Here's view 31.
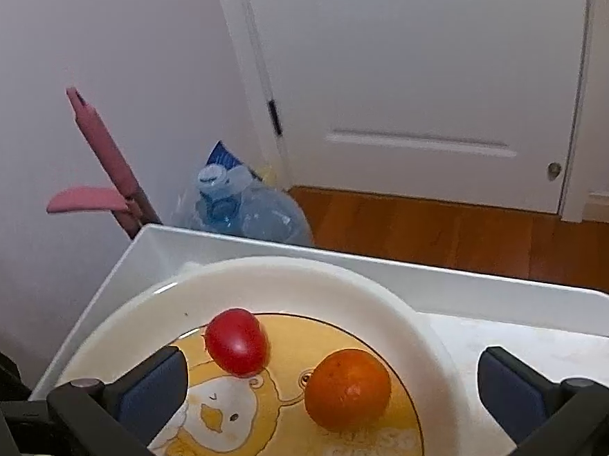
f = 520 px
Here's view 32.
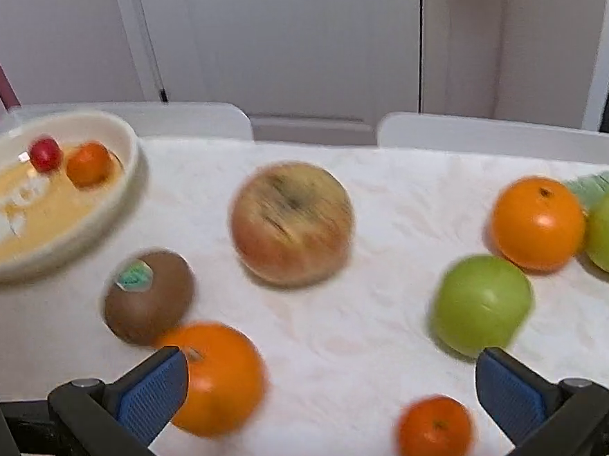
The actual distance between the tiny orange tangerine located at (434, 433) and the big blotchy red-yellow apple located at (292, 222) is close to 131 mm.
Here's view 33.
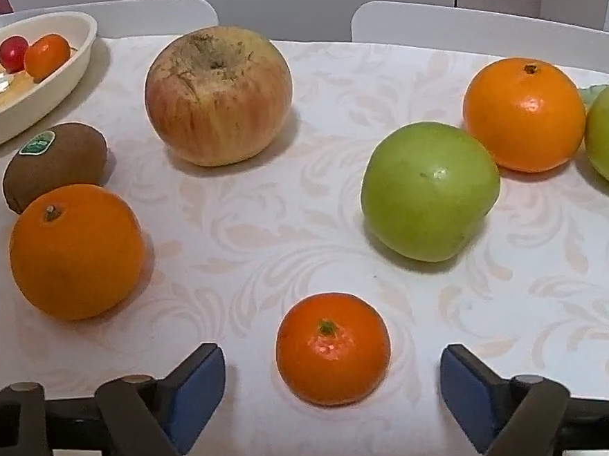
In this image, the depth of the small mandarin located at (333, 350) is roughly 142 mm.
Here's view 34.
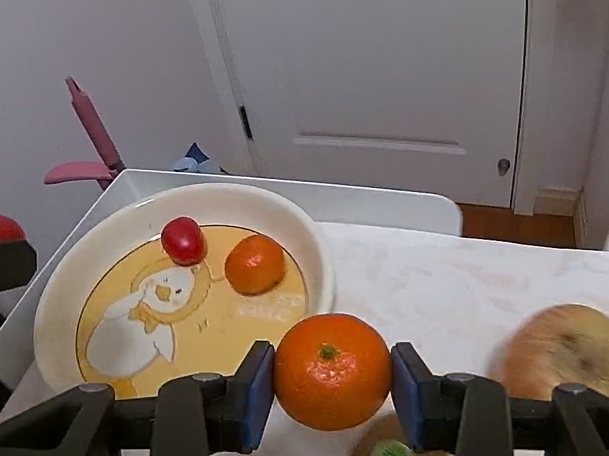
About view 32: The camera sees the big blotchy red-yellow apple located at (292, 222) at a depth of 275 mm.
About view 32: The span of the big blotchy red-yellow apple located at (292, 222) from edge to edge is 69 mm.
